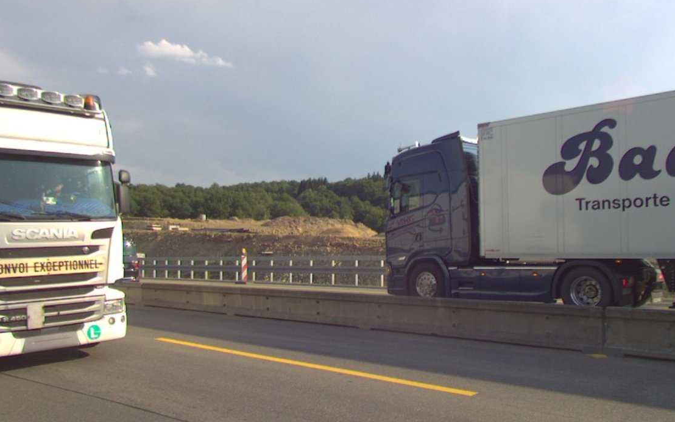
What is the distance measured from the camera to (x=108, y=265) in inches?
340

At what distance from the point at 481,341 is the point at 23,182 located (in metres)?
7.67

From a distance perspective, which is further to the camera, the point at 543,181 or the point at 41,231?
the point at 543,181

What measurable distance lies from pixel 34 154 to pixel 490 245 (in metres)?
9.00

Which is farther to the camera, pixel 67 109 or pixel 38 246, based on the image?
pixel 67 109

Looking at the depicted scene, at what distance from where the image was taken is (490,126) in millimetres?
13223

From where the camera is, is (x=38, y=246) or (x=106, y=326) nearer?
(x=38, y=246)

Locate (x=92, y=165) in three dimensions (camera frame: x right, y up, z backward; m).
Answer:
(-3.47, 0.62, -8.63)

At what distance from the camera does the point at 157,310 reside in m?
15.1

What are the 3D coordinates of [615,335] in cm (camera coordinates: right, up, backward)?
(352, -153, -766)

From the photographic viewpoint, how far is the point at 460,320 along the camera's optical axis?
9237 mm

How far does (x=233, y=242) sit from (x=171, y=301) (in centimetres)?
2914

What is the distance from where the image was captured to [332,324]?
1098 centimetres

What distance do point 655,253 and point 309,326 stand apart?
632 centimetres

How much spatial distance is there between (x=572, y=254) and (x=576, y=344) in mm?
4295

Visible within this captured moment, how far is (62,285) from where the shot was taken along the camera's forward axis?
8041mm

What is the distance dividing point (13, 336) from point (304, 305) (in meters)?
5.30

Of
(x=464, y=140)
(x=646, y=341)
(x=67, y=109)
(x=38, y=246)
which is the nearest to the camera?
(x=646, y=341)

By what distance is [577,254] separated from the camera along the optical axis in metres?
11.8

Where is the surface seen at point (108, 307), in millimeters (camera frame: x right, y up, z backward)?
(-3298, -1354, -8690)

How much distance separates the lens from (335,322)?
10.9 meters

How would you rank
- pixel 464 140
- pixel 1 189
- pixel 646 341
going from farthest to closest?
pixel 464 140
pixel 1 189
pixel 646 341

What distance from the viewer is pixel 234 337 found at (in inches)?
390
